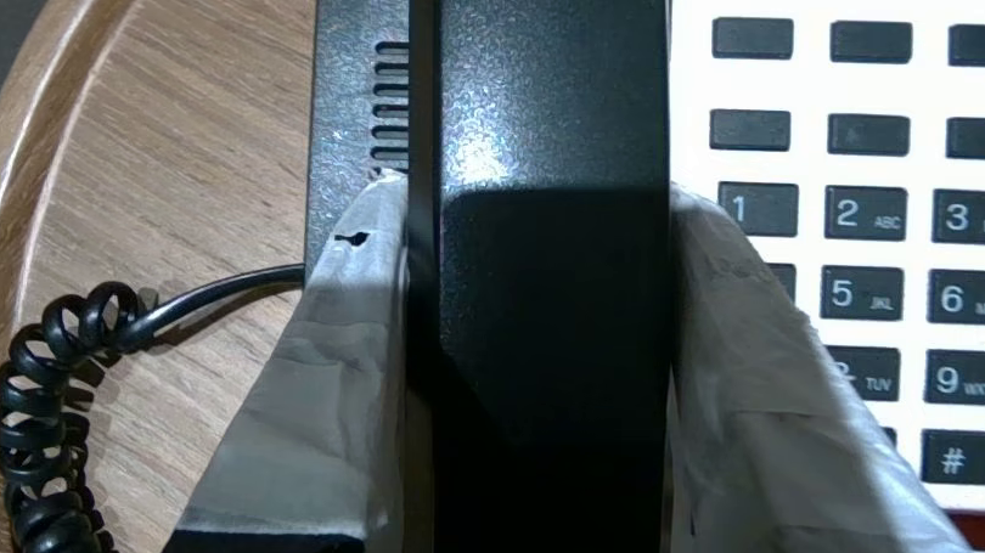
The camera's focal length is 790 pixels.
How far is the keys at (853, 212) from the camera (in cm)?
15.0
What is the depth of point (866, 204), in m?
0.146
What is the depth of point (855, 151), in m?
0.146
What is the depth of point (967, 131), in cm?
14.5
